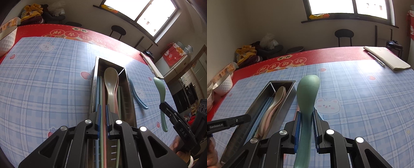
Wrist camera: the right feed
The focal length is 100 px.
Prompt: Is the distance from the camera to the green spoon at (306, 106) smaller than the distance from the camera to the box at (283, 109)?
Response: yes

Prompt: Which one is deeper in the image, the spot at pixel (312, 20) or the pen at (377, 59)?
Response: the spot at pixel (312, 20)

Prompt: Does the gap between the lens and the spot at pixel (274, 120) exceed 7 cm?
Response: yes

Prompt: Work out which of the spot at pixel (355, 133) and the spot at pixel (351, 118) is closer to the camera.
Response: the spot at pixel (355, 133)

